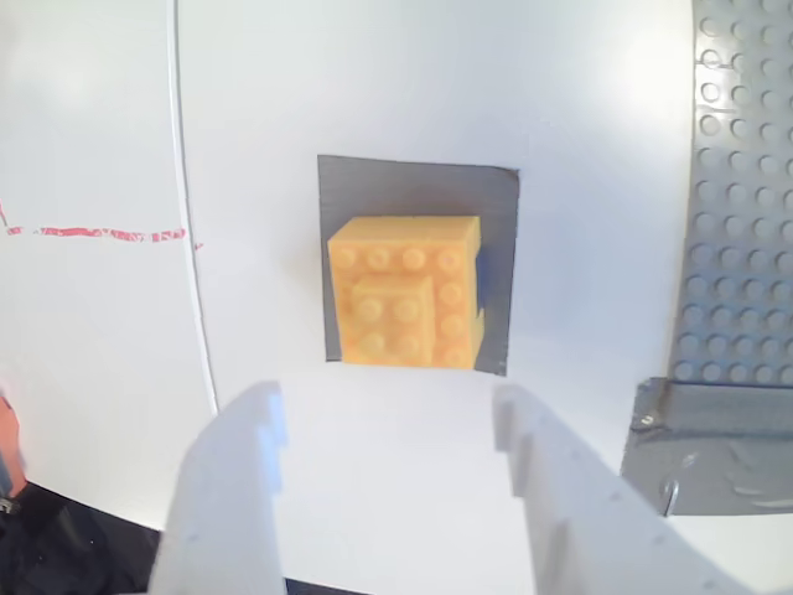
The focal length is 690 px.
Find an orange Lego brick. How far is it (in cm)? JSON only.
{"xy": [389, 257], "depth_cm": 15.2}
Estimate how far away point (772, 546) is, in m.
0.184
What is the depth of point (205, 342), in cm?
19.7
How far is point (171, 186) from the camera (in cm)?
18.0
